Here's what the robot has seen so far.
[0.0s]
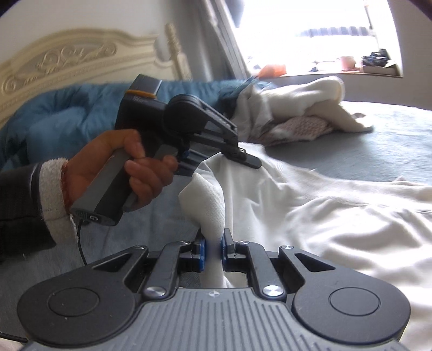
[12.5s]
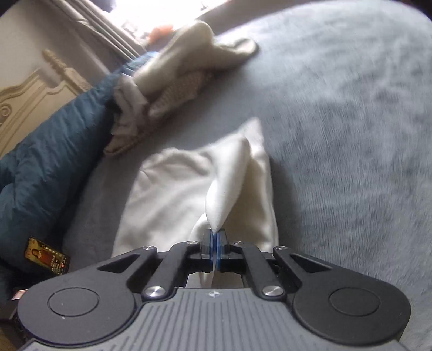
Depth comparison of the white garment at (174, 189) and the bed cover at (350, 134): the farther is the white garment.
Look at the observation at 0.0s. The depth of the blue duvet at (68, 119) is 49.0 centimetres.
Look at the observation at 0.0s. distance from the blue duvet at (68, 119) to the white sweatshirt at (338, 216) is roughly 72.5 centimetres
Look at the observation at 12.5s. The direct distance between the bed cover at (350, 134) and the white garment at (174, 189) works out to 24.1 centimetres.
